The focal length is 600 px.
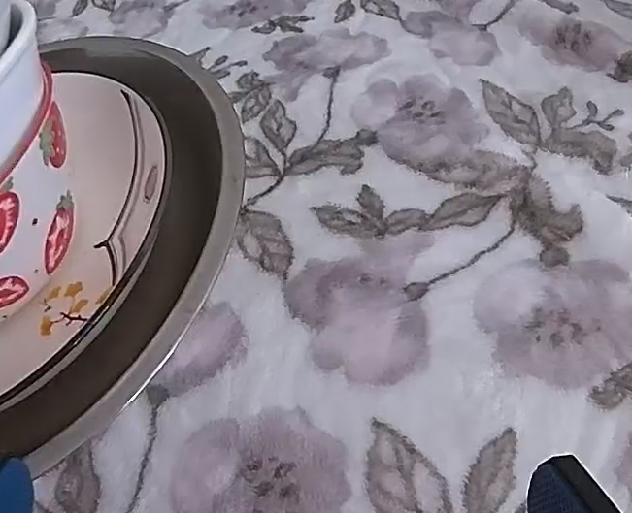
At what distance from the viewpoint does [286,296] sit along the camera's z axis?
0.238 meters

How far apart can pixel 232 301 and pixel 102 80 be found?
0.377ft

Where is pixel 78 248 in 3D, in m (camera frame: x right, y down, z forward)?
(-0.093, -0.004, 0.222)

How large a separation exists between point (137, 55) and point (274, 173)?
0.085 meters

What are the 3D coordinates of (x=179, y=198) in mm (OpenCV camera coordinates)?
(-46, -20, 199)

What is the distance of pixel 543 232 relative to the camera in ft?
0.791

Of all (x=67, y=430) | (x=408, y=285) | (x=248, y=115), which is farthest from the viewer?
(x=248, y=115)

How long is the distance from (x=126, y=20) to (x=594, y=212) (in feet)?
1.079

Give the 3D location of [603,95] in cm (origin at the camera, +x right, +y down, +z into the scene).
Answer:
(15.5, -8.7, 28.7)

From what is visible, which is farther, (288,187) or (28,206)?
(288,187)

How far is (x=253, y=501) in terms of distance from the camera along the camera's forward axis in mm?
191

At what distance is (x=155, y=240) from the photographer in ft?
0.622

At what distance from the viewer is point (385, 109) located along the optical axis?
296 millimetres

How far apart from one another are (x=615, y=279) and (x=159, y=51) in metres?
0.217

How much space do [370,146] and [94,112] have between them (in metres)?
0.129

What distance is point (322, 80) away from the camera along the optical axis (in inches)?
12.46

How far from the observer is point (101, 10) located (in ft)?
1.319

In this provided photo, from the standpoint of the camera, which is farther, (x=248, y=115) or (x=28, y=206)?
(x=248, y=115)

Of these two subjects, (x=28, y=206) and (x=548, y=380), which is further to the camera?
(x=548, y=380)

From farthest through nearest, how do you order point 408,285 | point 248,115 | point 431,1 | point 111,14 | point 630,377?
point 111,14, point 431,1, point 248,115, point 408,285, point 630,377

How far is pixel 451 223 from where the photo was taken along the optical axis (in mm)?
250

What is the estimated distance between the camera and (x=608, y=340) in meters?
0.210

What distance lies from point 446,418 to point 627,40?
0.872ft
